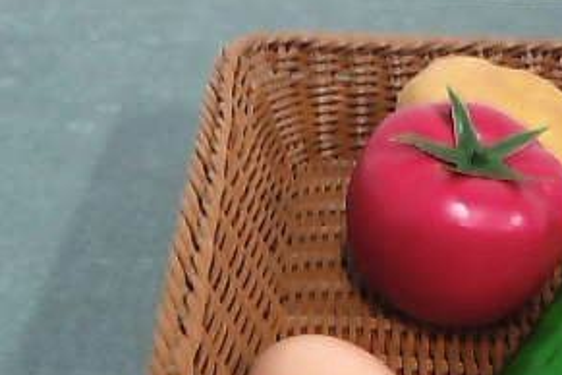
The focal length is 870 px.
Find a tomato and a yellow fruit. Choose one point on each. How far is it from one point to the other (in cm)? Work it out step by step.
Tomato: pixel (458, 230), depth ≈ 29.0 cm
Yellow fruit: pixel (526, 95), depth ≈ 37.7 cm
Offset across the image ≈ 7.4 cm
Depth offset = 37.7 − 29.0 = 8.7 cm
Total distance = √(offset across the image² + depth offset²) = √(7.4² + 8.7²) = 11.4 cm
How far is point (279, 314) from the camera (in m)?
0.337
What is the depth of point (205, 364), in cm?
24.4
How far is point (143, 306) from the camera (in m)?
0.356
